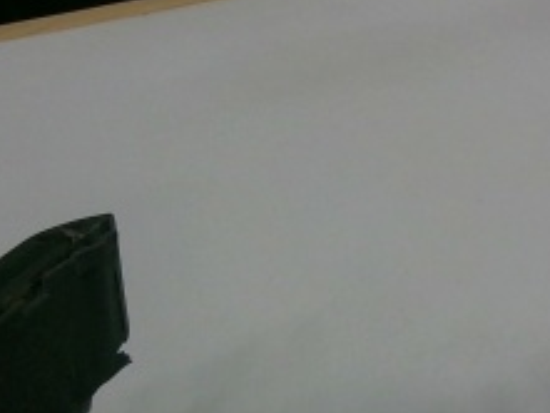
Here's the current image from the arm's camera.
How far into the scene is point <416, 53>, counting from the camera?
A. 4.0 centimetres
B. 32.0 centimetres
C. 16.0 centimetres
D. 8.0 centimetres
Answer:
B. 32.0 centimetres
How far into the scene is point <357, 55>, counting from the camera?
A. 32.4 centimetres
B. 21.1 centimetres
C. 49.8 centimetres
Answer:
A. 32.4 centimetres
How far into the scene is point <352, 135>, counting from the camera?
A. 12.1 centimetres
B. 5.7 centimetres
C. 25.8 centimetres
Answer:
C. 25.8 centimetres
How far into the scene is point <414, 1>, counting from the camera?
A. 38.6 centimetres
B. 22.8 centimetres
Answer:
A. 38.6 centimetres
How far into the scene is point <207, 78>, counting from the camera?
A. 56.1 centimetres
B. 31.6 centimetres
Answer:
B. 31.6 centimetres
How far into the scene is point <416, 371>, counting from the camera?
A. 41.0 centimetres
B. 15.7 centimetres
C. 66.2 centimetres
D. 25.4 centimetres
Answer:
B. 15.7 centimetres
